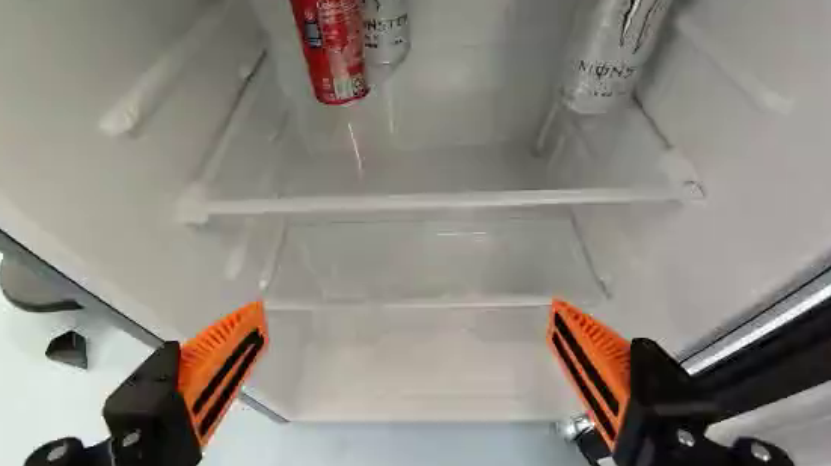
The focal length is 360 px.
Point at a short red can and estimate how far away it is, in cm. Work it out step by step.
Pixel: (331, 36)
Opposite edges: (300, 41), (364, 31)
Span in pixels = √((364 − 300)² + (41 − 31)²) = 65 px
True span ≈ 5.5 cm
Depth = focal length × true span / span in pixels = 360 × 5.5 / 65 = 30.5 cm
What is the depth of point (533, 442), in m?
0.517
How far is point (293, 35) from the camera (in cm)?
42.9
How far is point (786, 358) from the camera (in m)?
0.212
